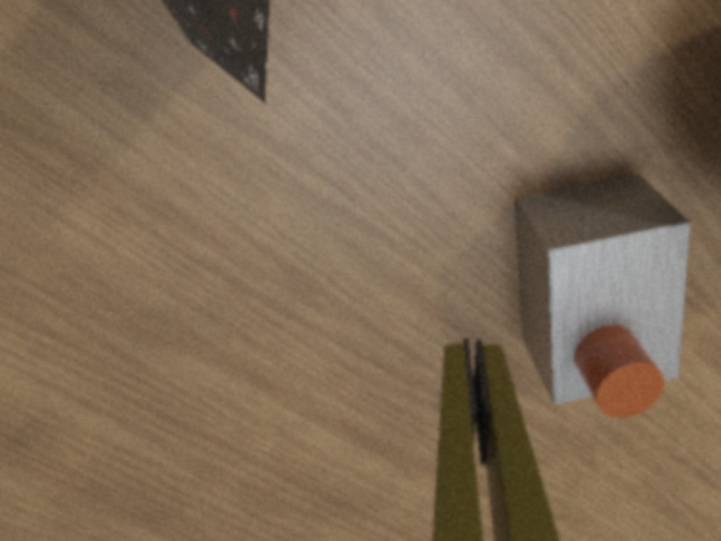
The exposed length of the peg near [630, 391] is 0.8 inches.
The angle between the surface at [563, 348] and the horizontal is 2°.
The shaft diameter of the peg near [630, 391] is 0.9 inches.
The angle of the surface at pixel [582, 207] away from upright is 0°.
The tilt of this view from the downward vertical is 33°.
